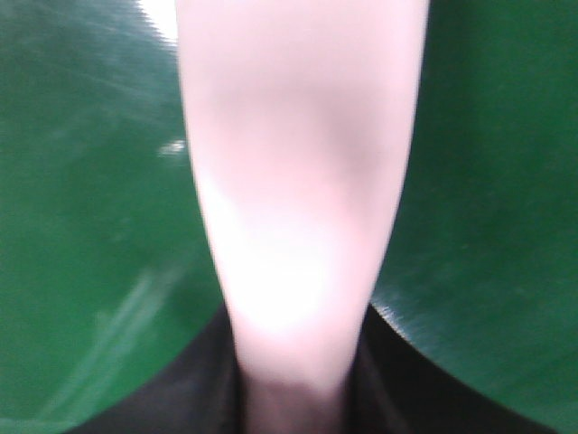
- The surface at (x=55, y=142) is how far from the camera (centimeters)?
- 14.4 cm
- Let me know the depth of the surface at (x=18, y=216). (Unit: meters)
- 0.156 m
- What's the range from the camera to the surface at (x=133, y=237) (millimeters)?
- 156 mm
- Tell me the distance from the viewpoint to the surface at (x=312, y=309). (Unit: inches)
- 3.3 in
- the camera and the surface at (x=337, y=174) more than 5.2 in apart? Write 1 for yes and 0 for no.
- 0
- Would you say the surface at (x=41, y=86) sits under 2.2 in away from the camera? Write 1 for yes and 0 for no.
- 0
